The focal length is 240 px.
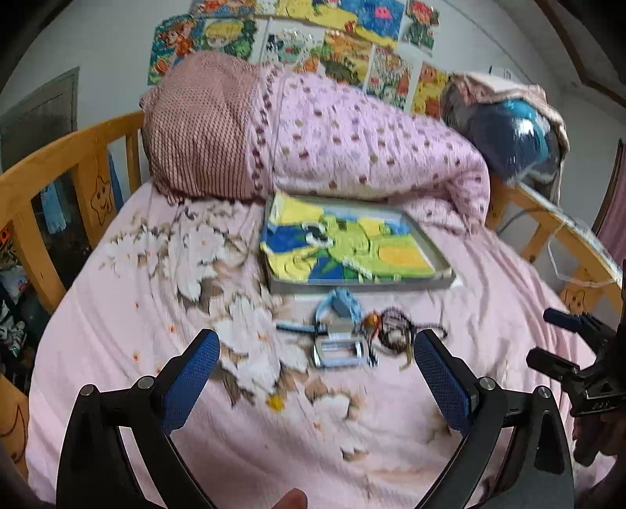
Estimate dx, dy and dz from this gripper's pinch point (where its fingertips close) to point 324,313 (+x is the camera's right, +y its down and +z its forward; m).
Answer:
(0.014, 0.033, 0.199)

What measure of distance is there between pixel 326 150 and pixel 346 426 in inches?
18.66

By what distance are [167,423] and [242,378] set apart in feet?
0.622

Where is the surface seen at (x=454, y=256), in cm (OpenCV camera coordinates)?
(34.2, -1.9, 51.4)

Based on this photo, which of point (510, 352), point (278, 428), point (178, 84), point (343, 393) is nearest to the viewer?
point (278, 428)

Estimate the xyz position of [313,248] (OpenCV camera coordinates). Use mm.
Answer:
(-2, -28, 437)

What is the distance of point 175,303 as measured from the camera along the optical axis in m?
0.269

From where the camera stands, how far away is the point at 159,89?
38.3 cm

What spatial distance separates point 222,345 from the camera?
25.4cm

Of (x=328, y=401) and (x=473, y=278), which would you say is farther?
(x=473, y=278)

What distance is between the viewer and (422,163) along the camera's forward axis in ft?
1.580

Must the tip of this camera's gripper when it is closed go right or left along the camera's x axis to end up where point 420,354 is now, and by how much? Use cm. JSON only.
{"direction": "right", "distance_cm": 5.0}

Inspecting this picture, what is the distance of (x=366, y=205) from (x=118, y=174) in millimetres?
1245

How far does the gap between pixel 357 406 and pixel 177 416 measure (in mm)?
215

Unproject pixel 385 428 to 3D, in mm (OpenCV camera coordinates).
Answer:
(76, 176, 205)

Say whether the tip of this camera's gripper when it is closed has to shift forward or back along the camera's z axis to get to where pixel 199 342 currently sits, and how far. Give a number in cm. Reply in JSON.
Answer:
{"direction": "back", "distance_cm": 3.7}

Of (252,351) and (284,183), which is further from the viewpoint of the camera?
(284,183)

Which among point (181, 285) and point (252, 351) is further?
point (181, 285)

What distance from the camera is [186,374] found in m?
0.075

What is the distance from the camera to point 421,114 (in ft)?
3.709

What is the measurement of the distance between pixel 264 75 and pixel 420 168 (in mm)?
440

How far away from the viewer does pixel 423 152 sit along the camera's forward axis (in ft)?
1.561

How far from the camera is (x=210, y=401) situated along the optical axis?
19.6 cm

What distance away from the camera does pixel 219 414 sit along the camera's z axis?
188mm

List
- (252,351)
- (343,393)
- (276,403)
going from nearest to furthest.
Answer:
(276,403) → (343,393) → (252,351)

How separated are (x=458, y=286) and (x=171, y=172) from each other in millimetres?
642

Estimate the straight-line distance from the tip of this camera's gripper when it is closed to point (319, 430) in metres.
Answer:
0.147
